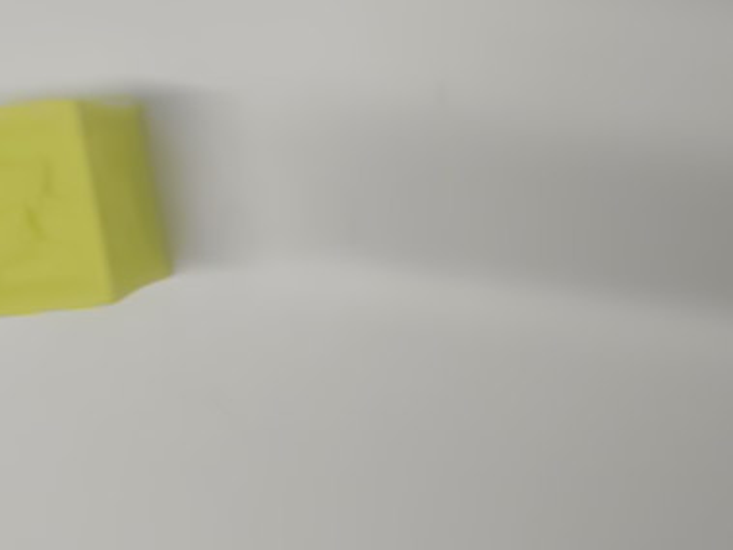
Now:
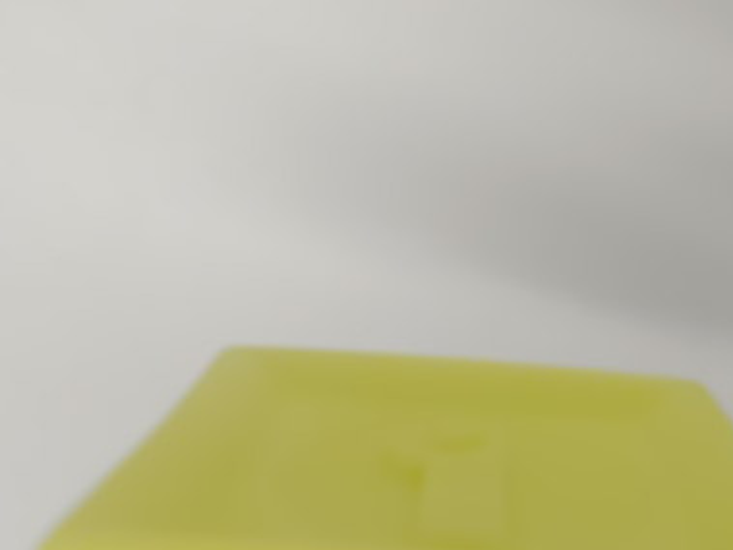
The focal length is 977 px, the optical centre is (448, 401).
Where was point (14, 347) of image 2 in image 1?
out of view
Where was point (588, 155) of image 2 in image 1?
[178, 51]
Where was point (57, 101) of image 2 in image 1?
out of view
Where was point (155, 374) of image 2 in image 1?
out of view
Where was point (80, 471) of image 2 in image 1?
out of view
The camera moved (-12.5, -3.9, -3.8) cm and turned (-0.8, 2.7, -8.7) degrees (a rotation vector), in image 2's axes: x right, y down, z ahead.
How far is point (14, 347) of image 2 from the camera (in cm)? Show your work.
Match in image 1: out of view, so can't triangulate
Depth by eye ≈ 34.8 cm
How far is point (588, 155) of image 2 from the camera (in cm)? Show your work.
Match in image 1: (178, 51)
Lens distortion: small
With the camera's turn undone = (178, 51) rotated by (0.8, -2.7, 8.7) degrees = (185, -10)
Shift in x = 185 - 588 = -403 px
Pixels from centre = 185 - 448 = -263 px
Depth = (focal length · move right - pixels from centre · move ahead) / shift = (977 · (-12.5) - (-263) · (-3.8)) / (-403) = (-12212.5 - 999.4) / (-403) = -13211.9 / (-403) = 32.8 cm
